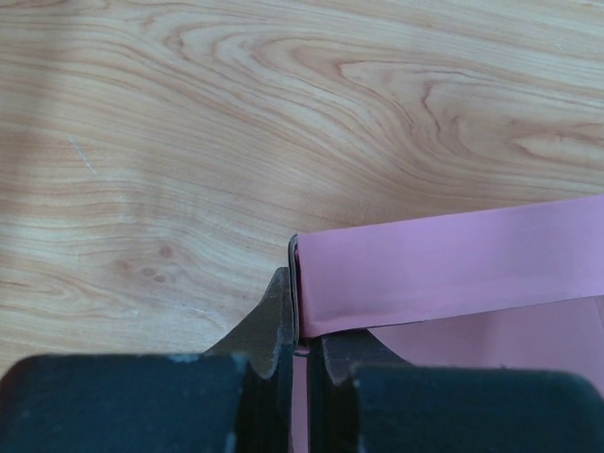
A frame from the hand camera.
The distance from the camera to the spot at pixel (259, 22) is eighteen centimetres.
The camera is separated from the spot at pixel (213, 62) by eighteen centimetres.
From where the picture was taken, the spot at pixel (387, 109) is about eighteen centimetres away.
